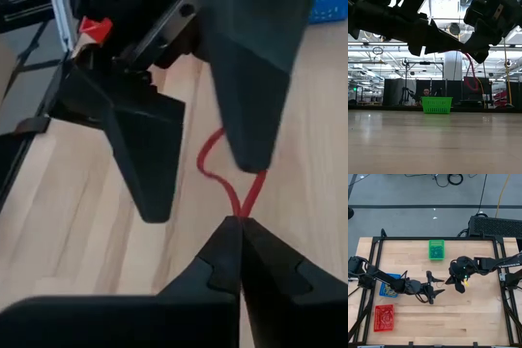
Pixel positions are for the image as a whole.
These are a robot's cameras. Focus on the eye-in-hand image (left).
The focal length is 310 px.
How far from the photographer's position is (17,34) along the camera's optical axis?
101.68 inches

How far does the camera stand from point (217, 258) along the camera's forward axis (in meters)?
0.072

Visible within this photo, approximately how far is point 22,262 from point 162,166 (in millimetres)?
268

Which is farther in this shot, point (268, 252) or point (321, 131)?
point (321, 131)

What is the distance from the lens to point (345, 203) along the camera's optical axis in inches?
9.33

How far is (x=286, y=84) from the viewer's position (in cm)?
10.0

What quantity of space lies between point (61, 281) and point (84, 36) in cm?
40.1

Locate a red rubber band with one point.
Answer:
(230, 179)

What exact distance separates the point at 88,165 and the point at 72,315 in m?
0.354

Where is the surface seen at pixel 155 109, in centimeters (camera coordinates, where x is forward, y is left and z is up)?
(16.0, 0.9, 3.2)

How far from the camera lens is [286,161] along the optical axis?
0.909 feet

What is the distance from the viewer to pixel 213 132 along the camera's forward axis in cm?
32.8

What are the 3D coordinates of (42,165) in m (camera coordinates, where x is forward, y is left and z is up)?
(0.412, 0.161, 0.010)

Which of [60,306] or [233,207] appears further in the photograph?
[233,207]

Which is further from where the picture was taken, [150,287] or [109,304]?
[150,287]

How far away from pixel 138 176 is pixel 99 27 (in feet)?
1.182

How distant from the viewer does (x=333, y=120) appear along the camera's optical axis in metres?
0.278

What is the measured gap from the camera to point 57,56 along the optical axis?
2.239m
